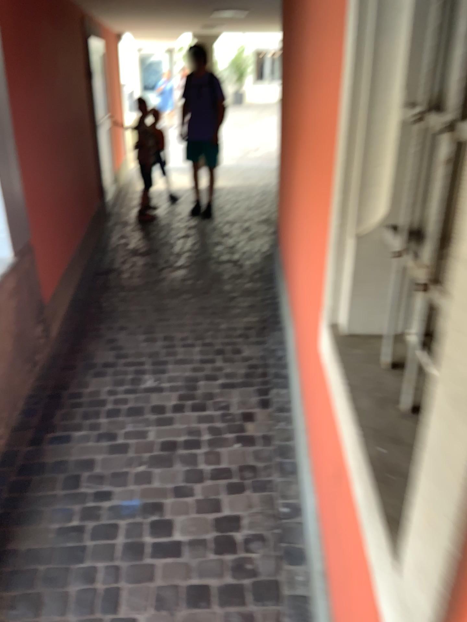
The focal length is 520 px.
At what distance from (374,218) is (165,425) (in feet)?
5.10

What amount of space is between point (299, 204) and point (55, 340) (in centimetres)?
164

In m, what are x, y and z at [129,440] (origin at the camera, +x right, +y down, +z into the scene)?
(-0.46, 0.60, 2.32)

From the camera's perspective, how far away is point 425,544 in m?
0.59

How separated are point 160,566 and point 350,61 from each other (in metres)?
1.59

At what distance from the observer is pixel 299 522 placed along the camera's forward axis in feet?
6.11

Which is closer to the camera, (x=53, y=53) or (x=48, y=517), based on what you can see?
(x=48, y=517)

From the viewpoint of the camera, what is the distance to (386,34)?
1.08 m

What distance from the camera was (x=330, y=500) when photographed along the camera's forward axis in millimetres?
1386

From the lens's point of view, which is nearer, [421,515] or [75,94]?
[421,515]

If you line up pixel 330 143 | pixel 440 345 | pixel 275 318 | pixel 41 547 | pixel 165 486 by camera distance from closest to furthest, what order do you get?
pixel 440 345 → pixel 330 143 → pixel 41 547 → pixel 165 486 → pixel 275 318

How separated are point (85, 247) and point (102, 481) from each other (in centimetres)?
293

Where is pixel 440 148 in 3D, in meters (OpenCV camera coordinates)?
(0.45, -0.34, 1.13)

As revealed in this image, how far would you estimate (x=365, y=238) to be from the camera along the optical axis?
125cm

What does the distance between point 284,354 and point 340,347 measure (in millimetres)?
1740

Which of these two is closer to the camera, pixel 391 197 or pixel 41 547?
pixel 391 197

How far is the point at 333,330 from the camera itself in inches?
52.7

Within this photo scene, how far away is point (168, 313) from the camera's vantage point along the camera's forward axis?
3535 millimetres

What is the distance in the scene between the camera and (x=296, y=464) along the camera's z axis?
2.15m

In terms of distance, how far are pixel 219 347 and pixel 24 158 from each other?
4.89ft

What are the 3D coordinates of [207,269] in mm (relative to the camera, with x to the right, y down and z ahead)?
(-213, -286, 4344)

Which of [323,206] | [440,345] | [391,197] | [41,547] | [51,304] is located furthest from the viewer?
[51,304]

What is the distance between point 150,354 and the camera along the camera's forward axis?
3018 mm
